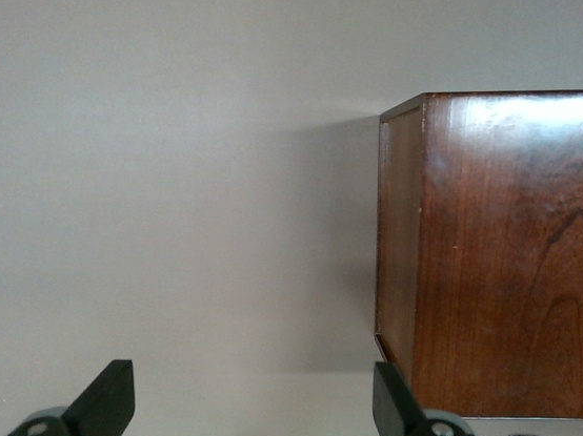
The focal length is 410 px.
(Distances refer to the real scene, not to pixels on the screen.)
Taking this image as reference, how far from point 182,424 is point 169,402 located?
0.05 m

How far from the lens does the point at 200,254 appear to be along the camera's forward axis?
24.88 inches

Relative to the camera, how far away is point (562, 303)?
420 millimetres

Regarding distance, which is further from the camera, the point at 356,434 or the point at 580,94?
the point at 356,434

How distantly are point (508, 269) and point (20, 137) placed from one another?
684 millimetres

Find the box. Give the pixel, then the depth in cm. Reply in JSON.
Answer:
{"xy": [507, 257], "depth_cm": 41.3}

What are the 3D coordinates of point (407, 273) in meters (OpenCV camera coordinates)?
(0.128, 0.062, 0.453)

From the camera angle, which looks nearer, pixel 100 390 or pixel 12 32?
pixel 100 390

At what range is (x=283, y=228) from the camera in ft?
2.05

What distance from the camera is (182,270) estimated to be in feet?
2.09

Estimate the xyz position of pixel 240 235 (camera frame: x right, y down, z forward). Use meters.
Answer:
(-0.079, 0.028, 0.627)

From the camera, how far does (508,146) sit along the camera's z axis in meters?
0.40

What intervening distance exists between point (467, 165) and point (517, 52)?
299mm

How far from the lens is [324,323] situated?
64.6cm

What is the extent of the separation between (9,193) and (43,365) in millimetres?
290

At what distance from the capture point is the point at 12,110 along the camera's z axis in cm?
60.2

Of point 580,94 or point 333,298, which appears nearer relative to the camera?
point 580,94

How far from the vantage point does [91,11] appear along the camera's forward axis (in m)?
0.58
